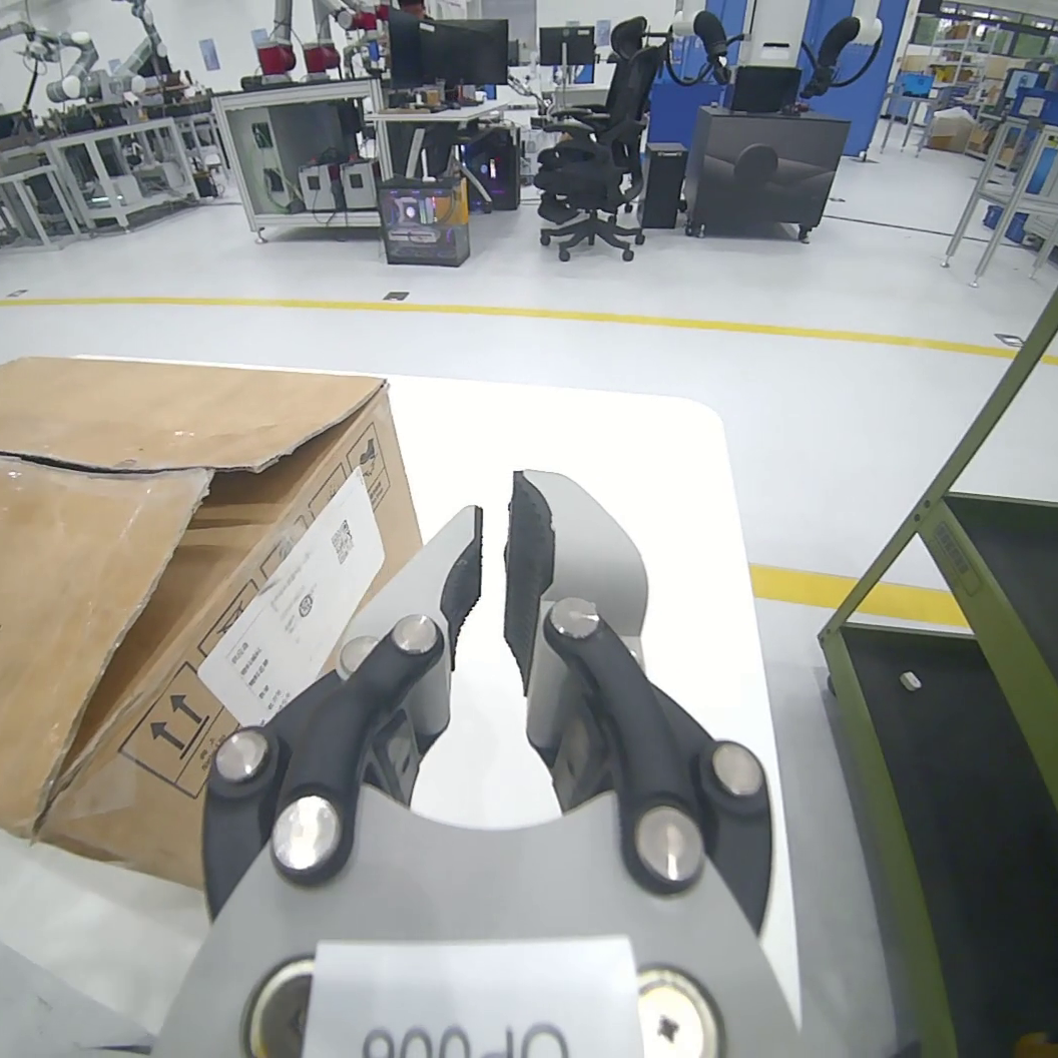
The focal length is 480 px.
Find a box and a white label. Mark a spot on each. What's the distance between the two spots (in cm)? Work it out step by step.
Box: pixel (77, 527), depth ~ 17.5 cm
White label: pixel (273, 651), depth ~ 20.9 cm
Offset across the image ~ 8.1 cm
Depth offset = 20.9 - 17.5 = 3.4 cm
Distance = sqrt(offset across the image**2 + depth offset**2) = sqrt(8.1**2 + 3.4**2) = 8.8 cm
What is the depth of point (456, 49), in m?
2.601
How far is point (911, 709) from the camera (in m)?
0.736
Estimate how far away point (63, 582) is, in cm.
16.1
